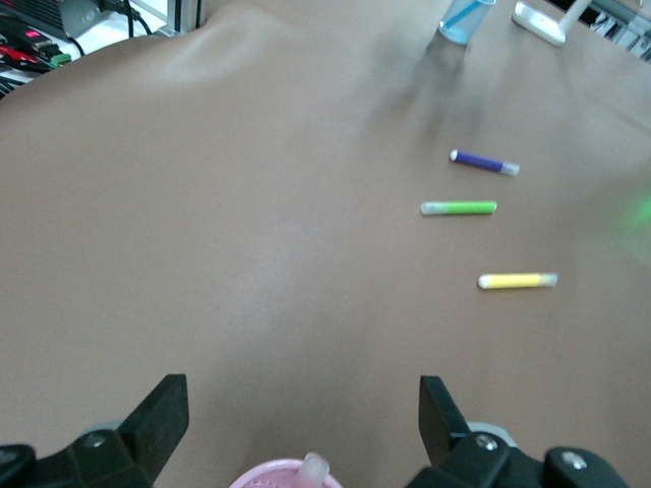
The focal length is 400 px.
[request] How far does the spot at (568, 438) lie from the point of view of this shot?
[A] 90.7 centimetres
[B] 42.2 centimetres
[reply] [B] 42.2 centimetres
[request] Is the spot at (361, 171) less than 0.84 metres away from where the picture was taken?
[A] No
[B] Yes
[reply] [B] Yes
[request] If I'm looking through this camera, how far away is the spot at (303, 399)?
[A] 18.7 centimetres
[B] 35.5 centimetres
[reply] [B] 35.5 centimetres
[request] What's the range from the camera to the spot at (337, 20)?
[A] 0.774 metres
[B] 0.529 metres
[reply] [A] 0.774 metres
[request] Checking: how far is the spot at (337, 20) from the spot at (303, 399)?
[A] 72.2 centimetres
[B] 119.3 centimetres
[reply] [A] 72.2 centimetres
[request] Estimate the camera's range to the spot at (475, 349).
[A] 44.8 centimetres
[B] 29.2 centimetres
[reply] [A] 44.8 centimetres
